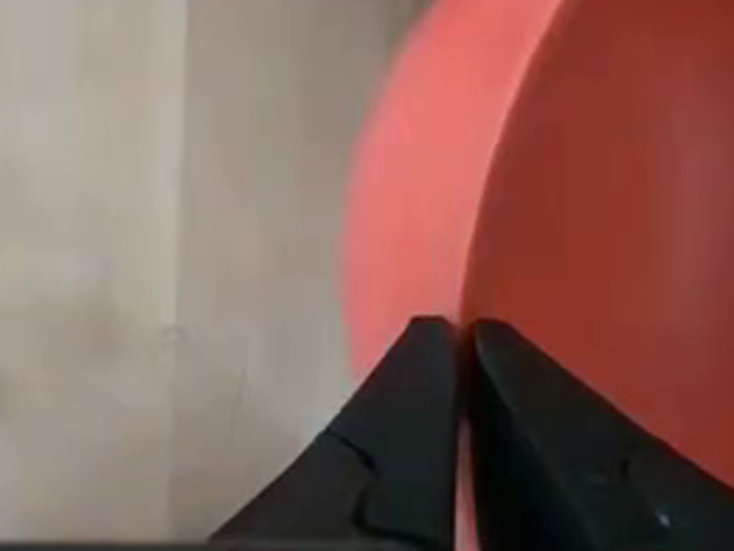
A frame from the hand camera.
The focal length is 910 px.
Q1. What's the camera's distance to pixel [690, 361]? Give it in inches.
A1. The camera is separated from pixel [690, 361] by 7.0 in.

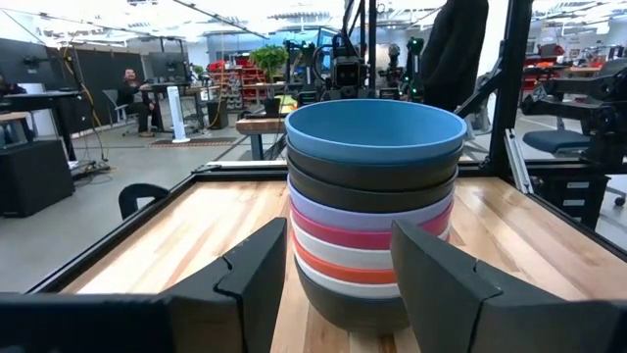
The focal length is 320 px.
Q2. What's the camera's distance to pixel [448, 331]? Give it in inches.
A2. The camera is separated from pixel [448, 331] by 2.8 in.

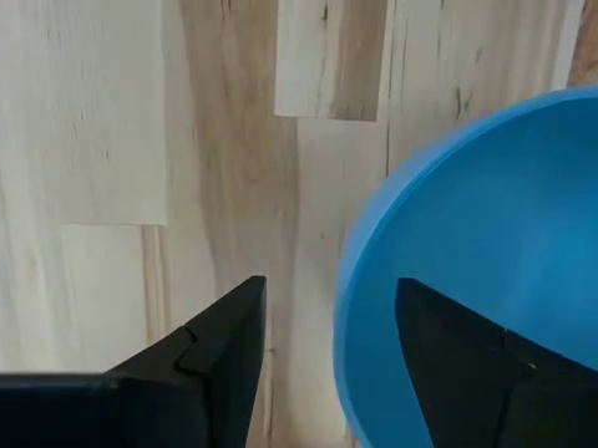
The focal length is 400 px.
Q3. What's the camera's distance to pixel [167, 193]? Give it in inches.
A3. The camera is separated from pixel [167, 193] by 6.9 in.

